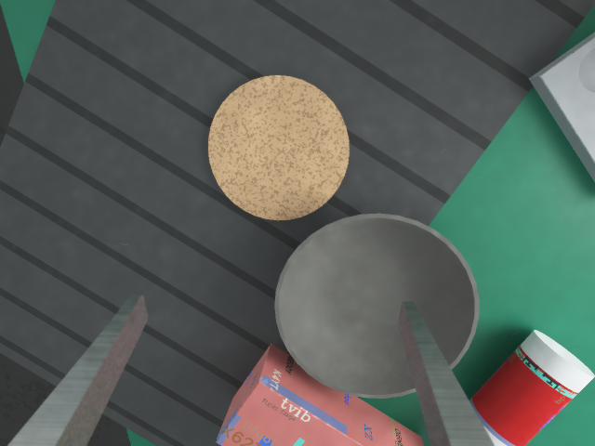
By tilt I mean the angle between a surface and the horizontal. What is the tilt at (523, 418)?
12°
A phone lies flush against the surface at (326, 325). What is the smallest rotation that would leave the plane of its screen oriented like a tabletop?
31°
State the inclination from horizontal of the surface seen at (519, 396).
41°
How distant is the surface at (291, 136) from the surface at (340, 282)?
0.118 meters
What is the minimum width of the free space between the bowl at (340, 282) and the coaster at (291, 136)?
0.023 meters
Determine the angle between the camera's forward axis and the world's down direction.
15°
